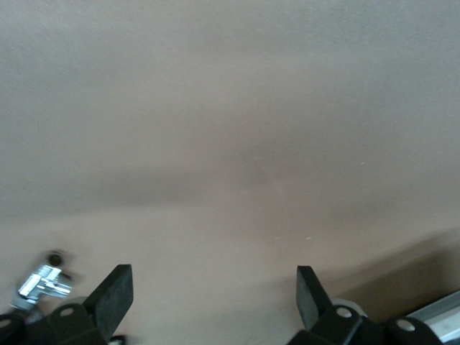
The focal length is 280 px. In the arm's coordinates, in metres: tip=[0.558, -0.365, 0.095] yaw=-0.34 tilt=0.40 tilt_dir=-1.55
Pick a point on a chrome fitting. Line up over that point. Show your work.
Chrome fitting: at (42, 282)
Going straight down, the gripper lands at: (204, 196)
Gap right in the picture ≈ -0.153 m
Gap up in the picture ≈ -0.069 m
Picture right, in the arm's axes = (cos(yaw), sin(yaw)) = (cos(-0.34), sin(-0.34)) = (0.943, -0.333)
Picture up, in the arm's axes = (-sin(yaw), cos(yaw)) = (0.333, 0.943)
Move = gap right × picture right + gap up × picture up = -0.153 × (0.943, -0.333) + (-0.069) × (0.333, 0.943) = (-0.167, -0.014) m
Goal = tip + move = (0.558, -0.365) + (-0.167, -0.014) = (0.391, -0.379) m
Length of the move = √((-0.167)² + (-0.014)²) = 0.168 m
Lined up to begin with (within 0.02 m)? 0.168 ≥ 0.02, so no
